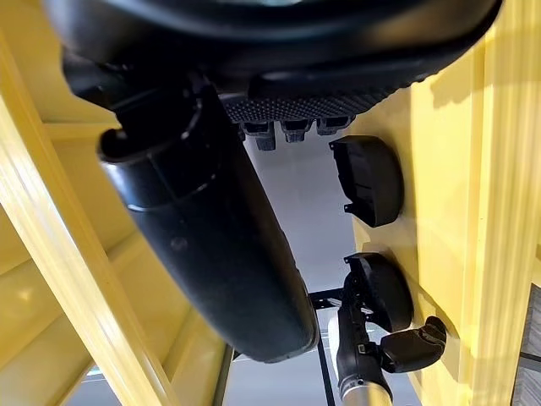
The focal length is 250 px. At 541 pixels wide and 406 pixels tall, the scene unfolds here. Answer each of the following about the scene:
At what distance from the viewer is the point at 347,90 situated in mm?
64

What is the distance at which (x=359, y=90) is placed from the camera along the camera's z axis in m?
0.064

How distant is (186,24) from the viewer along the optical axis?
0.045 meters

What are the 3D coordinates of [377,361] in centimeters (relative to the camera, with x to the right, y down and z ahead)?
(12.8, 17.8, 30.5)

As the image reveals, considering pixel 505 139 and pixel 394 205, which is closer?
pixel 505 139

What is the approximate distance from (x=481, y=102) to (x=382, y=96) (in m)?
0.162

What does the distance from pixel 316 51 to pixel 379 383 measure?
351mm

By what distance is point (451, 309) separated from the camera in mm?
273

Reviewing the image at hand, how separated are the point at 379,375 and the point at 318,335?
271 mm

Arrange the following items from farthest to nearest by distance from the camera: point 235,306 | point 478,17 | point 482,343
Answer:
point 482,343 > point 235,306 > point 478,17

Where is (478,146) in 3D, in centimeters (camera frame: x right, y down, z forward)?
(15.2, -4.8, 18.6)

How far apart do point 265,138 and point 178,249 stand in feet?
0.258

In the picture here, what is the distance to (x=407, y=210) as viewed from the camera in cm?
33.8

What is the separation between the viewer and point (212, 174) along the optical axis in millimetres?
58

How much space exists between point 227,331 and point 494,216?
0.735 feet

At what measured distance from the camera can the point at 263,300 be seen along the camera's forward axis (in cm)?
7.3

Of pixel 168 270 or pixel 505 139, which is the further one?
pixel 505 139

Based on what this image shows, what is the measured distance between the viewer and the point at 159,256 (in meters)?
0.066

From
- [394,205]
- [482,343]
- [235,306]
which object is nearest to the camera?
[235,306]

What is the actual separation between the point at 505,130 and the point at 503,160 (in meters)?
0.021

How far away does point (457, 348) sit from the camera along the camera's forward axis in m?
0.275

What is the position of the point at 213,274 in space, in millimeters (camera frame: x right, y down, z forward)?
(-15, 16, 66)

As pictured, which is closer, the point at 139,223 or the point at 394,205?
the point at 139,223
